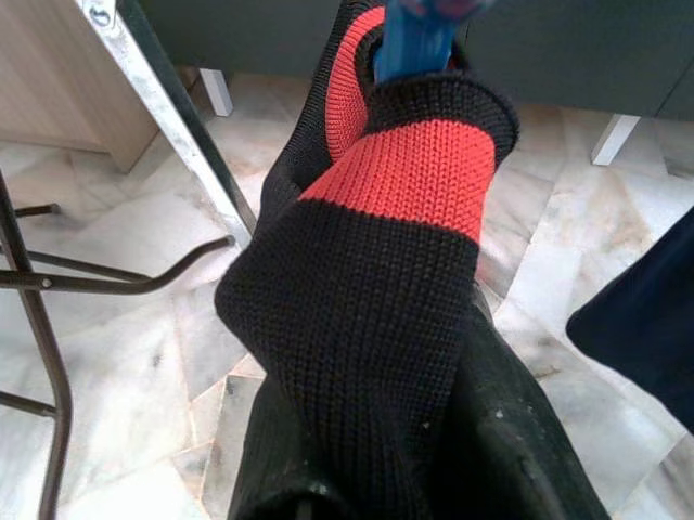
> Please report the distance between the lens and the surface at (145, 333). (in cm)
The range from the camera to the surface at (145, 333) is 85.8 cm.
> The surface at (145, 333) from the surface at (572, 262), distance in cm?
The real-world distance between the surface at (145, 333) and the surface at (572, 262) is approximately 87.2 cm.
> depth from camera for the surface at (408, 364)
(in cm)
The surface at (408, 364) is at a depth of 5.5 cm.
